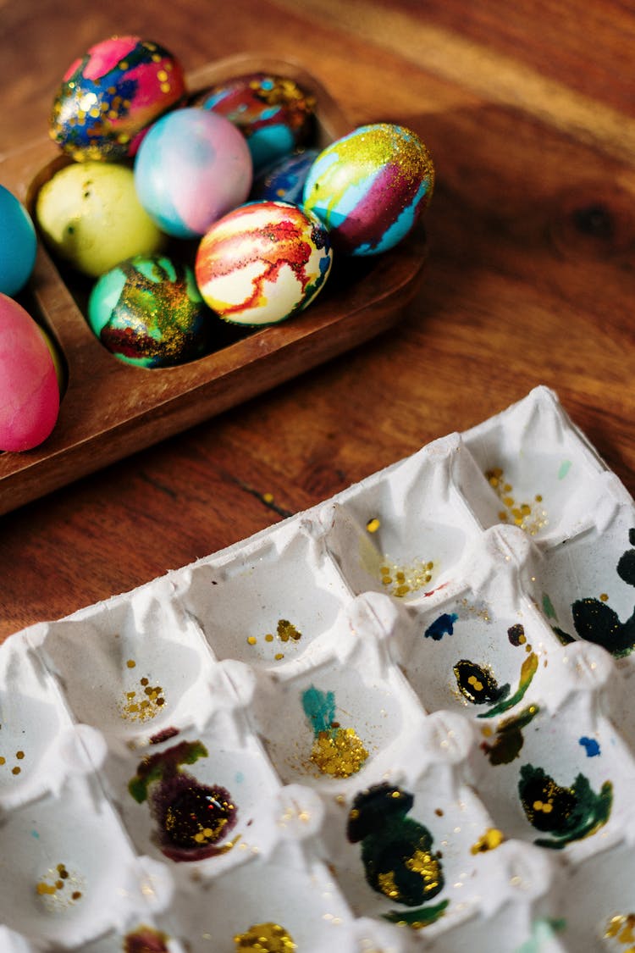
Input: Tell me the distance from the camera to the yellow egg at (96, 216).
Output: 59.6 centimeters
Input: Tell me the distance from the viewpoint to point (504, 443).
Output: 56.7 centimeters
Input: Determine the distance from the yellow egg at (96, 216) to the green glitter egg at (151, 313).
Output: 5.3 centimeters
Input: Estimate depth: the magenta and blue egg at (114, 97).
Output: 59.5 centimeters
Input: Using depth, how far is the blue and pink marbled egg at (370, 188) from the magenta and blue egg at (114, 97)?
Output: 10.9 centimeters
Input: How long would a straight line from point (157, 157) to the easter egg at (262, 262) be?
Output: 6.8 centimeters
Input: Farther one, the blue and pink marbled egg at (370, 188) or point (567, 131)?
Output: point (567, 131)
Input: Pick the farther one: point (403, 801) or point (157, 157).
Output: point (157, 157)
